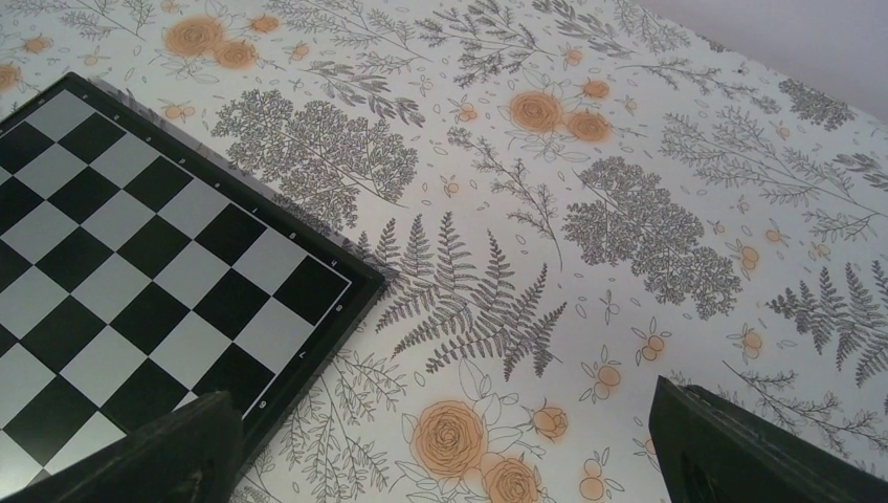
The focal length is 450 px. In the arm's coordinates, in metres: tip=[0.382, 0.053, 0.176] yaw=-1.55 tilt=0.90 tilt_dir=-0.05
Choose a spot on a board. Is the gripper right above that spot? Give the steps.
Board: pixel (180, 296)
Spot straight below the gripper: (433, 452)
Offset right in the image ~ -0.146 m
Offset up in the image ~ 0.079 m
Image right, in the arm's axes = (cos(yaw), sin(yaw)) = (cos(-1.55), sin(-1.55)) = (0.021, -1.000)
Image up, in the arm's axes = (-sin(yaw), cos(yaw)) = (1.000, 0.021)
Move = offset right * image right + offset up * image up = -0.146 * (0.021, -1.000) + 0.079 * (1.000, 0.021) = (0.076, 0.148) m
Target = tip + move = (0.382, 0.053) + (0.076, 0.148) = (0.458, 0.201) m
Length of the move = sqrt(0.076**2 + 0.148**2) = 0.166 m
Lined up (within 0.02 m)? 0.166 >= 0.02, so no
